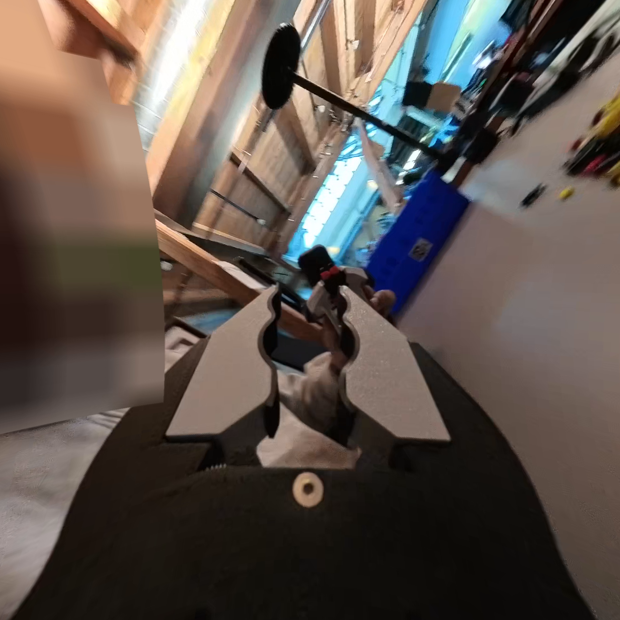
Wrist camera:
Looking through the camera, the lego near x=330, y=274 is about 222 mm away.
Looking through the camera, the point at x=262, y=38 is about 2155 mm away.
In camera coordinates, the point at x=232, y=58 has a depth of 2185 mm.
